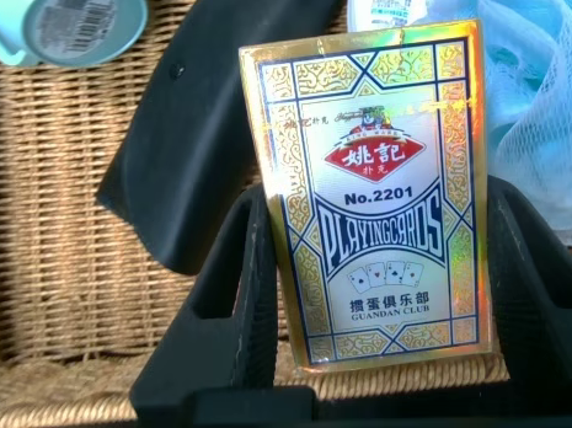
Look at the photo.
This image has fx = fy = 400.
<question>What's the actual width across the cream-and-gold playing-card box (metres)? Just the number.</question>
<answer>0.055</answer>
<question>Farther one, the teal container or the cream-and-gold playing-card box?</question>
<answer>teal container</answer>
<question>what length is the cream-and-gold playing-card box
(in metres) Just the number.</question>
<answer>0.090</answer>
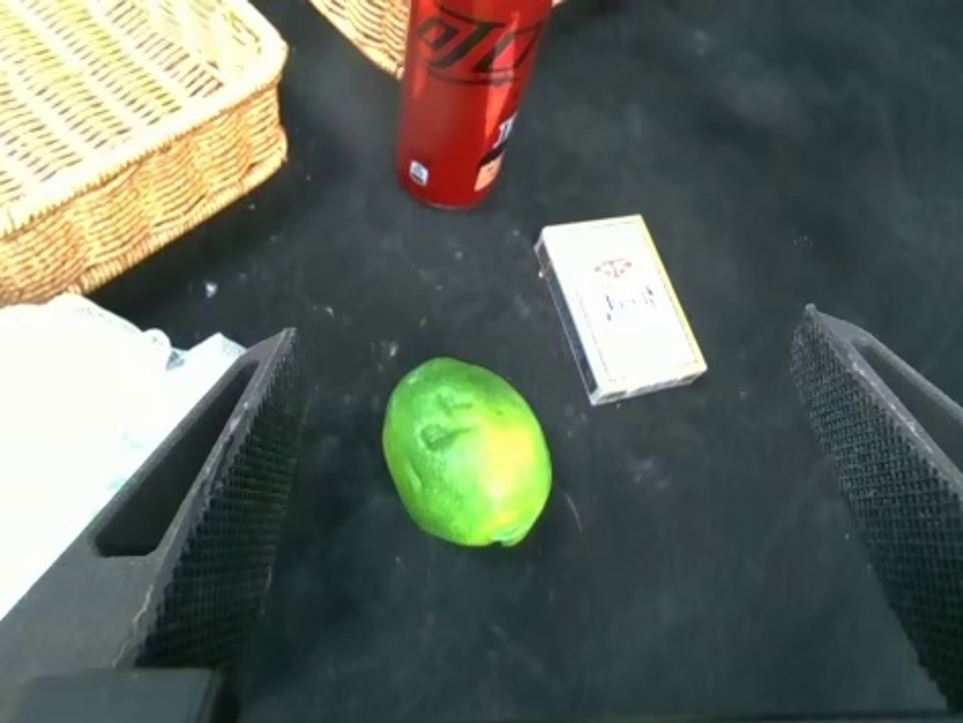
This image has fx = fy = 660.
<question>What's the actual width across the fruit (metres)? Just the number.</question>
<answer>0.060</answer>
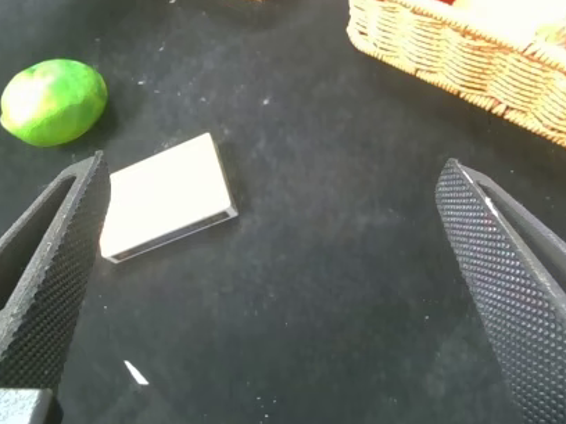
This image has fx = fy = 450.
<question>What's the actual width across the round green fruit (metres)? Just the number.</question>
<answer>0.080</answer>
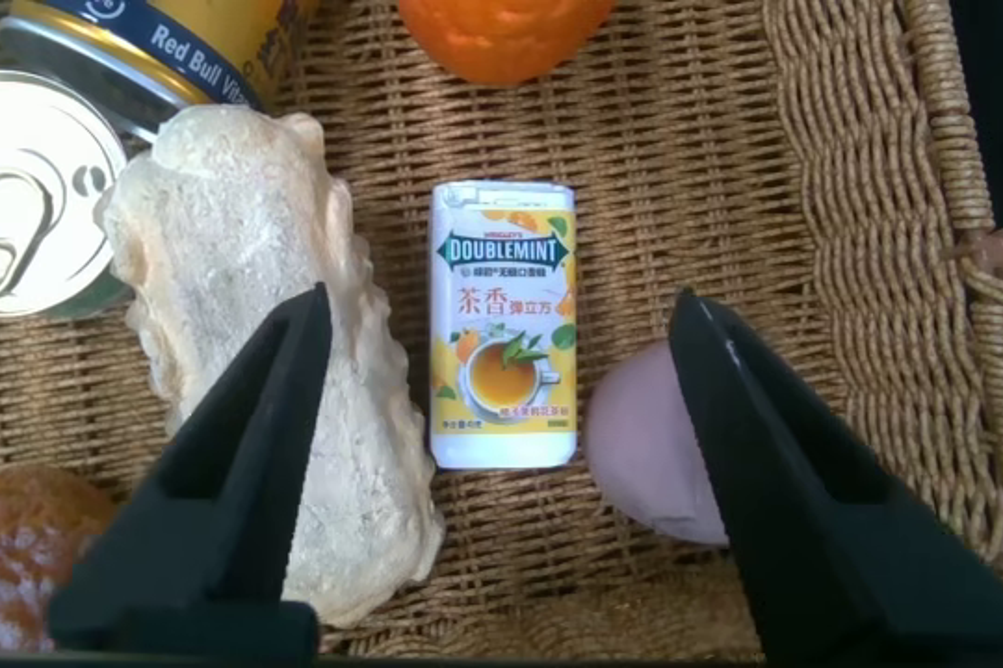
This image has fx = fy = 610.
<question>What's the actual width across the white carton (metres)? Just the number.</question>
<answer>0.040</answer>
